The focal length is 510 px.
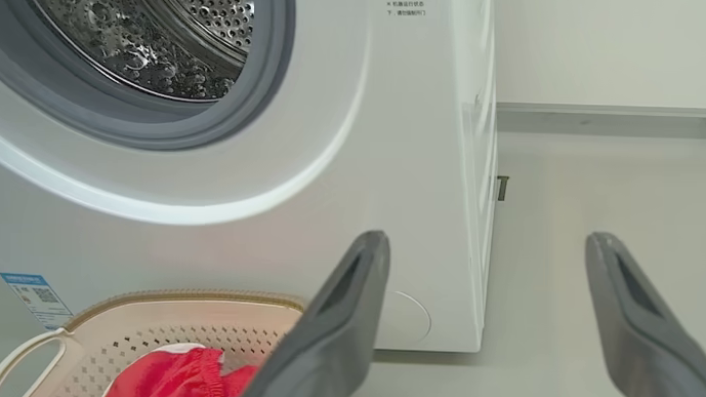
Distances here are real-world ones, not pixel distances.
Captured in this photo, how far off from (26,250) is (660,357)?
701 millimetres

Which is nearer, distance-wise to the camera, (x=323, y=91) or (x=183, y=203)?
(x=323, y=91)

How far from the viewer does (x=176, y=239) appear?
55.8 cm

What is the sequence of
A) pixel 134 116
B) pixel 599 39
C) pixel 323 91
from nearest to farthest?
pixel 323 91
pixel 134 116
pixel 599 39

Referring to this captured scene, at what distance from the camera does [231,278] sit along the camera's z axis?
577mm

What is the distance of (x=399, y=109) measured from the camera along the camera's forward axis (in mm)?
414

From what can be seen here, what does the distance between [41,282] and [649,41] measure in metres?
0.987

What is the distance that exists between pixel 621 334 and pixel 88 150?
56.0 cm

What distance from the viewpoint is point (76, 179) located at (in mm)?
575

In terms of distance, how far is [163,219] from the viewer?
1.809 feet

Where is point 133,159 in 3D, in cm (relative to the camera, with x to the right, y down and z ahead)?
(-20.7, -3.6, 54.1)

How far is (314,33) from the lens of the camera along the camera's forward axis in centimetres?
42.3

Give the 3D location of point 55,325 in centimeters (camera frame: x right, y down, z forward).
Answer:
(-37.9, 16.7, 72.5)

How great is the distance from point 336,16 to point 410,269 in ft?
0.794

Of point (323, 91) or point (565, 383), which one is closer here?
point (323, 91)

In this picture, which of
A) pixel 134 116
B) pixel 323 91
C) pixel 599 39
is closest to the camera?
pixel 323 91

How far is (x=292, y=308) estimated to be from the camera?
1.745 feet

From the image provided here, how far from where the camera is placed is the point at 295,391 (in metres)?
0.072

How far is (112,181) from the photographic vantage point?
0.563 meters

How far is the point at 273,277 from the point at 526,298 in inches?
13.35

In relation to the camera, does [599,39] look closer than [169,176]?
No

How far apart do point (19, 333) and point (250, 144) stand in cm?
54.3

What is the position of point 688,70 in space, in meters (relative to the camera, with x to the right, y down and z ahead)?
(0.612, -0.244, 0.840)
